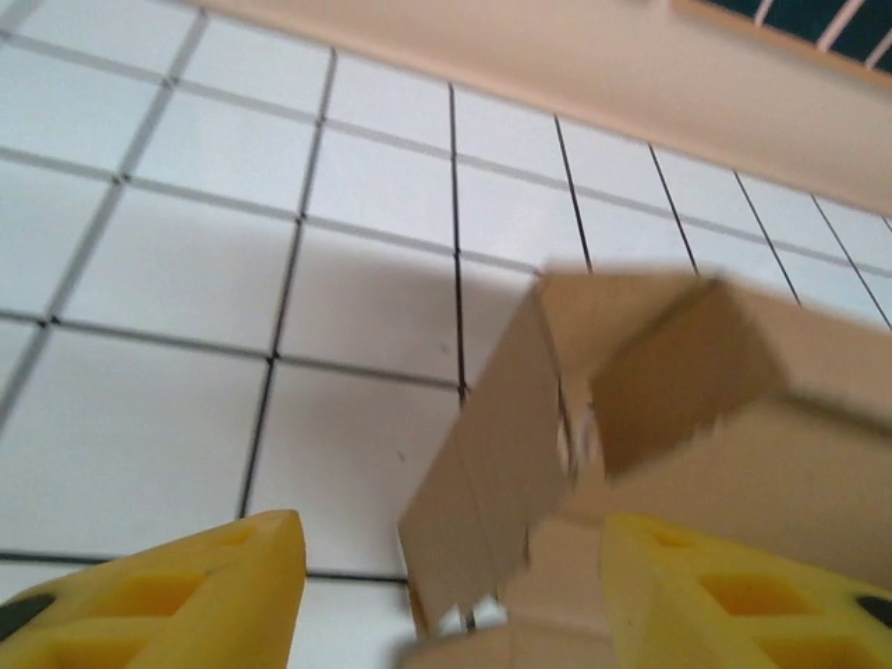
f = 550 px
What is the depth gap between the gripper fingertips and the box @ (x=717, y=407), along the approach direction only? A rough figure will do.
0.05 meters.
How much lateral travel brings the tool tip in line with the box @ (x=717, y=407)? A rough figure will do.
0.07 meters to the right.
